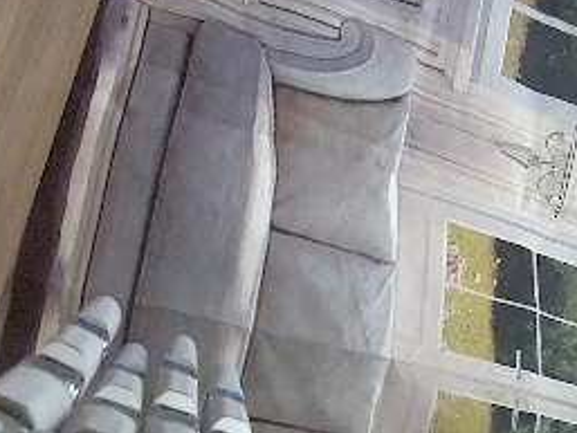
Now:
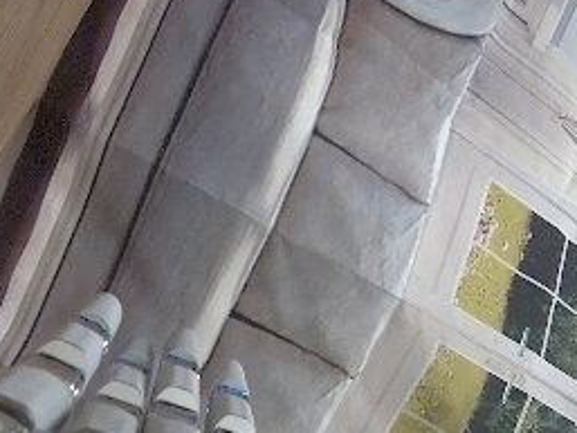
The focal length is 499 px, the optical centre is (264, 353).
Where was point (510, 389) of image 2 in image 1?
[517, 414]
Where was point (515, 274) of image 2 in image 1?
[493, 302]
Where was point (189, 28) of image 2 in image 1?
[136, 168]
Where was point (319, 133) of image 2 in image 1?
[276, 227]
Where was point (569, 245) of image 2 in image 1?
[537, 258]
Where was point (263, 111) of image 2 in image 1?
[220, 223]
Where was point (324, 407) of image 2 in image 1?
out of view
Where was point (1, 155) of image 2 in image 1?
out of view
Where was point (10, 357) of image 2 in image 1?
out of view
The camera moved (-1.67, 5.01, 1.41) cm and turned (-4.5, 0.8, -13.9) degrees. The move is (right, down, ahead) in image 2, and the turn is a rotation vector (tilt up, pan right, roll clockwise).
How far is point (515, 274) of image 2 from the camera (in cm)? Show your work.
Same point in image 1: (493, 302)
Lens distortion: small, but non-square pixels can throw off triangulation
Depth by eye: about 60.0 cm
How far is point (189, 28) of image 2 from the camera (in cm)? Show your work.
Same point in image 1: (136, 168)
Lens distortion: small, but non-square pixels can throw off triangulation
Depth by eye: about 50.2 cm
